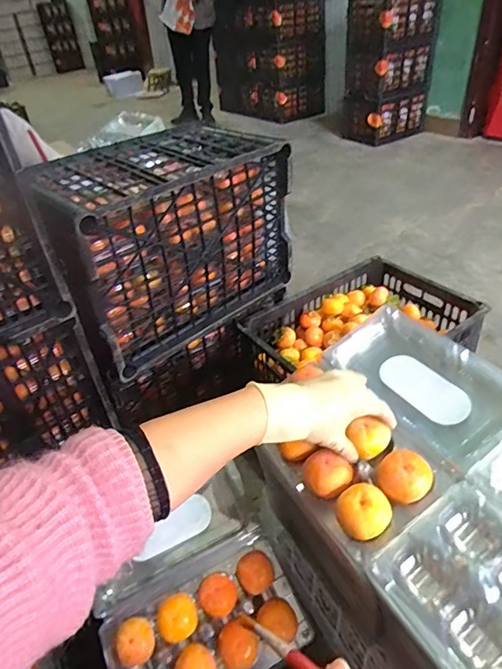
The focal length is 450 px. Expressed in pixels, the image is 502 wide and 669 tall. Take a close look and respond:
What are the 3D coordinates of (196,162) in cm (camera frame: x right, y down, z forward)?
(-10.3, -32.7, 83.3)

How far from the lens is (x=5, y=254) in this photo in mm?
715

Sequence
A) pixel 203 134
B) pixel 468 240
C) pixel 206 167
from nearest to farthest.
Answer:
1. pixel 206 167
2. pixel 203 134
3. pixel 468 240

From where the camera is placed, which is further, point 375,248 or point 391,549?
point 375,248

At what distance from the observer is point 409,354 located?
2.243ft

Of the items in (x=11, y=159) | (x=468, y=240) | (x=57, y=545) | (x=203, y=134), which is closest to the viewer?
(x=57, y=545)

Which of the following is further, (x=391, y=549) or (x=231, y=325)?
(x=231, y=325)

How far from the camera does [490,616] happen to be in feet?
1.421

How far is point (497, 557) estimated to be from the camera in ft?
1.460

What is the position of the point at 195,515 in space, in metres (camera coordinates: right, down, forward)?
(-0.089, 0.286, 0.729)

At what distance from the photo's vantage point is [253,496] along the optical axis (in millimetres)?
1068

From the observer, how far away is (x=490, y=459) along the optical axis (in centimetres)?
50.8

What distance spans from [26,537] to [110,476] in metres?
0.073

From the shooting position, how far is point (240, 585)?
25.95 inches

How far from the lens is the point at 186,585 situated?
67.1 cm

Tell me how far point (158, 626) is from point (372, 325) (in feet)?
1.703

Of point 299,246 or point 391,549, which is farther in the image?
point 299,246

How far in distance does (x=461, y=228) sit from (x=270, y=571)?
209.8 cm

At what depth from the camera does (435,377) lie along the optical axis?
62.3 cm

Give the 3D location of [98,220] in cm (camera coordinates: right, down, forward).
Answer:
(-23.7, -17.9, 68.2)

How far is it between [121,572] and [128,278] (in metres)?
0.477

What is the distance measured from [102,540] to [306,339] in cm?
90.5

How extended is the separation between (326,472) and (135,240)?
50.7cm
